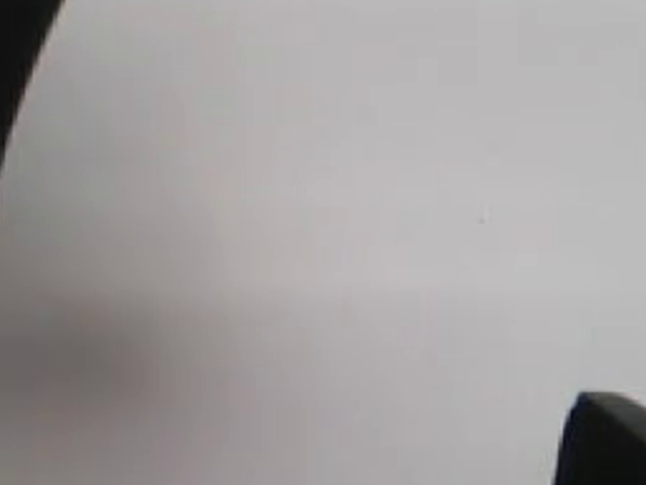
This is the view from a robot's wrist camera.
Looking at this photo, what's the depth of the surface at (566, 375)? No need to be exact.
196 mm
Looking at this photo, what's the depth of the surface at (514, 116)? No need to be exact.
208 mm
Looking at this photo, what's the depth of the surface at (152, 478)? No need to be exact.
171 mm
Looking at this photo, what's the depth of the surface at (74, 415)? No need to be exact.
170 mm
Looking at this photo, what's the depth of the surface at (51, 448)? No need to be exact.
168 mm
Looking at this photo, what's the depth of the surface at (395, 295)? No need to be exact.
191 mm
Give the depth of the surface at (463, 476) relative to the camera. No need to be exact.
186 mm
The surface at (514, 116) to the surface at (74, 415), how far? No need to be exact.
88 mm
